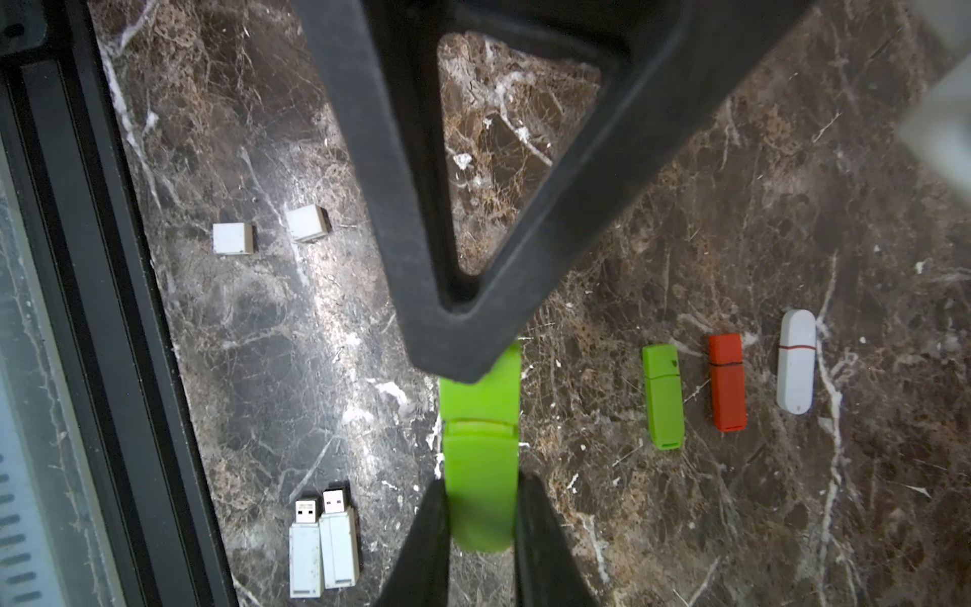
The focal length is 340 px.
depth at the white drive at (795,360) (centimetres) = 20.8
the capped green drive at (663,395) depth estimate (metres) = 0.204
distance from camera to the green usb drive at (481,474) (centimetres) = 8.3
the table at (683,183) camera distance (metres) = 0.210
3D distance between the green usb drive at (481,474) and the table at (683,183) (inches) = 8.2
